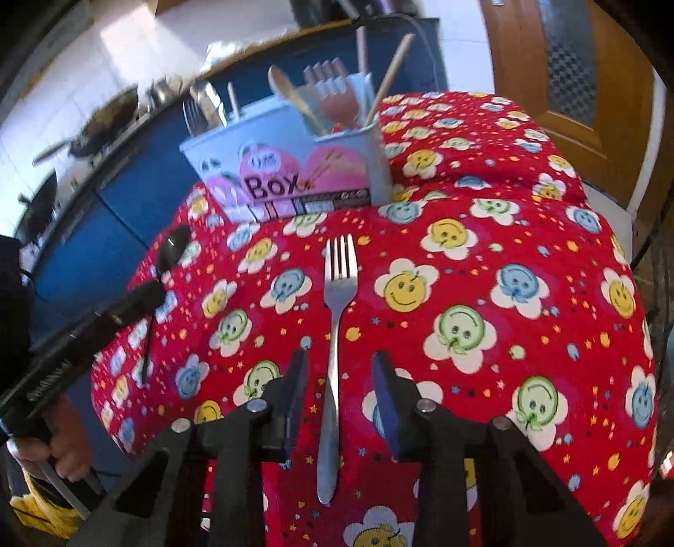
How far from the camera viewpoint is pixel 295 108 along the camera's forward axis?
148mm

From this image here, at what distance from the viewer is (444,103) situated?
30.4cm

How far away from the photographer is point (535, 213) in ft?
0.486

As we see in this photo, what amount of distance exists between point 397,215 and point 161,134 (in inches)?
26.85

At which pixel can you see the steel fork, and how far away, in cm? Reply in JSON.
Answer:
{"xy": [337, 320], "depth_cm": 15.8}

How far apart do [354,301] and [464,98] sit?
0.414m

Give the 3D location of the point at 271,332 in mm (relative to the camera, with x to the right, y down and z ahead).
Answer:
(-46, 28, 172)

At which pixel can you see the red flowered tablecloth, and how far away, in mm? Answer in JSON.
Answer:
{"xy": [485, 236], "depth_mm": 156}

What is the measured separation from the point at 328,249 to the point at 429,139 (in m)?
0.188

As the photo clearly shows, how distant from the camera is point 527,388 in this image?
0.323 feet

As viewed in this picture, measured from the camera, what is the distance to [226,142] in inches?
7.07

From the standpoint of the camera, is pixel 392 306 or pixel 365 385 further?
pixel 392 306

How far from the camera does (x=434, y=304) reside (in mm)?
143

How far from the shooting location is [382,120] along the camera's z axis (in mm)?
311

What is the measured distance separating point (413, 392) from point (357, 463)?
0.188ft

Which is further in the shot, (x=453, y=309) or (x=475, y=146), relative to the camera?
(x=475, y=146)

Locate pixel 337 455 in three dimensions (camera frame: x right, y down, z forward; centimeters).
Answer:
(0.0, 8.5, 11.5)

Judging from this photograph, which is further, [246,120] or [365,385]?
[246,120]

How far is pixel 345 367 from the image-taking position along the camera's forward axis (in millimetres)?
142
